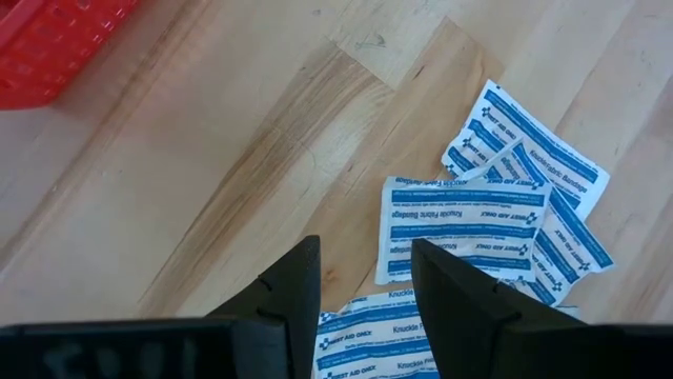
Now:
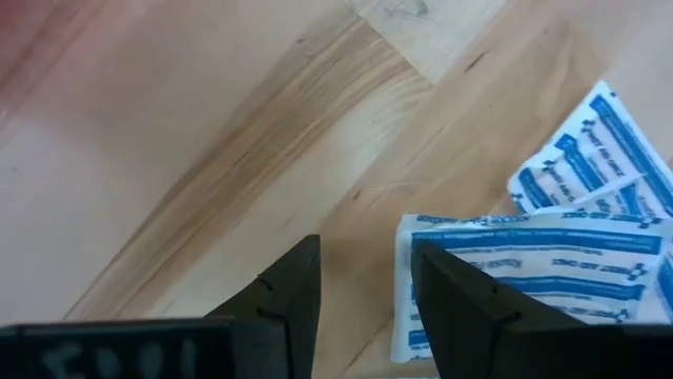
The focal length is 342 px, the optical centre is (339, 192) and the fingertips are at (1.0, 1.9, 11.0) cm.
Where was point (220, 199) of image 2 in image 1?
[258, 180]
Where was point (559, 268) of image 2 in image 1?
[486, 218]
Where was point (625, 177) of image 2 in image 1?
[516, 139]
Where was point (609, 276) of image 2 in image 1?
[515, 222]
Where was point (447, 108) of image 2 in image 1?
[404, 105]
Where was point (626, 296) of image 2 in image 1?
[525, 235]
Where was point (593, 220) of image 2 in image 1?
[506, 185]
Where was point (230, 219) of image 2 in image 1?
[266, 193]
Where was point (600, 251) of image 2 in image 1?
[510, 205]
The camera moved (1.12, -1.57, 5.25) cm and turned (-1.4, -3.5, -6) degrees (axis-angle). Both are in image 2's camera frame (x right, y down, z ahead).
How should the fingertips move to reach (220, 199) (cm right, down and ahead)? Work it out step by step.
Match in image 1: (258, 180)
Lens distortion: small
Corrected for the turn = (258, 180) rotated by (1.4, 3.5, 6) degrees = (282, 165)
Parallax in x = 282 - 220 = 62 px
Pixels from centre = 282 - 339 = -57 px
Depth = (focal length × move right - pixels from centre × move ahead) / parallax = (342 × 1.12 - (-57) × 5.25) / 62 = (383.04 - (-299.25)) / 62 = 682.29 / 62 = 11.0 cm
Right of the camera = (x - centre x) × depth / focal length = (220 - 339) × 11.0 / 342 = -3.8 cm
Down from the camera = (y - centre y) × depth / focal length = (199 - 192) × 11.0 / 342 = 0.2 cm
Offset = (right, down, depth) - fingertips = (-3.8, 0.2, 11.0) - (1.0, 1.9, 11.0) = (-4.8, -1.7, 0.0) cm
Between the fingers? maybe
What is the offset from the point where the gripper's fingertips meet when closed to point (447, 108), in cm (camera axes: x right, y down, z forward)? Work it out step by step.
Match in image 1: (404, 105)
Lens distortion: small
Corrected for the turn = (404, 105) rotated by (1.4, 3.5, 6) degrees = (436, 103)
Parallax in x = 436 - 447 = -11 px
Pixels from centre = 436 - 339 = 97 px
Depth = (focal length × move right - pixels from centre × move ahead) / parallax = (342 × 1.12 - 97 × 5.25) / (-11) = (383.04 - 509.25) / (-11) = -126.21 / (-11) = 11.5 cm
Right of the camera = (x - centre x) × depth / focal length = (447 - 339) × 11.5 / 342 = 3.6 cm
Down from the camera = (y - centre y) × depth / focal length = (108 - 192) × 11.5 / 342 = -2.8 cm
Offset = (right, down, depth) - fingertips = (3.6, -2.8, 11.5) - (1.0, 1.9, 11.0) = (2.6, -4.7, 0.5) cm
Between the fingers? no
